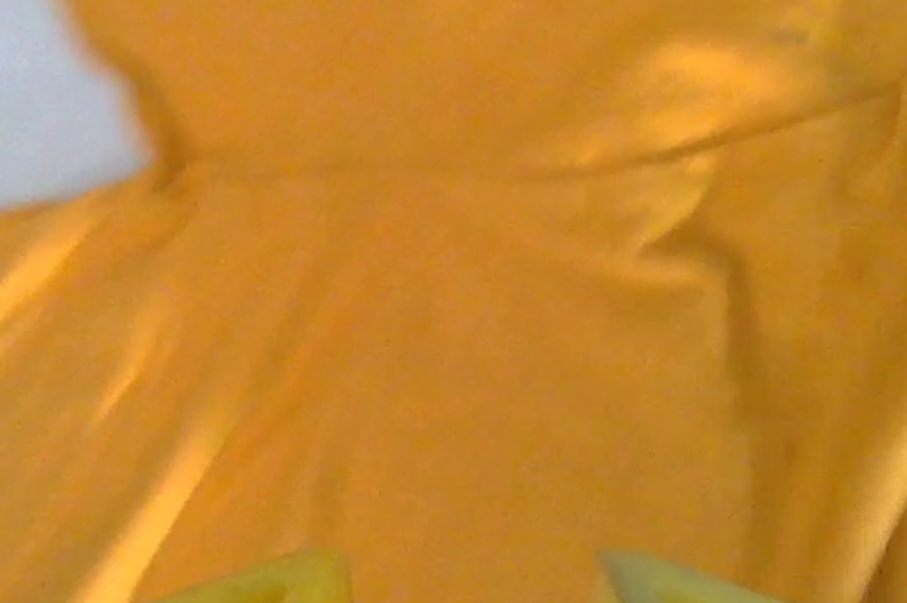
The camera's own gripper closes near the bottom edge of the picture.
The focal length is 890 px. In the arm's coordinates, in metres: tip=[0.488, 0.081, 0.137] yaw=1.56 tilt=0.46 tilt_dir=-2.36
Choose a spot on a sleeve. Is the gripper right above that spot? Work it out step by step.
Sleeve: at (465, 252)
Going straight down, the gripper lands at: (643, 352)
Gap right in the picture ≈ -0.043 m
Gap up in the picture ≈ 0.021 m
Picture right, in the arm's axes = (cos(yaw), sin(yaw)) = (cos(1.56), sin(1.56)) = (0.011, 1.000)
Picture up, in the arm's axes = (-sin(yaw), cos(yaw)) = (-1.000, 0.011)
Move = gap right × picture right + gap up × picture up = -0.043 × (0.011, 1.000) + 0.021 × (-1.000, 0.011) = (-0.021, -0.043) m
Target = tip + move = (0.488, 0.081) + (-0.021, -0.043) = (0.467, 0.038) m
Distance to move = √((-0.021)² + (-0.043)²) = 0.048 m
Lined up (within 0.02 m)? 0.048 ≥ 0.02, so no
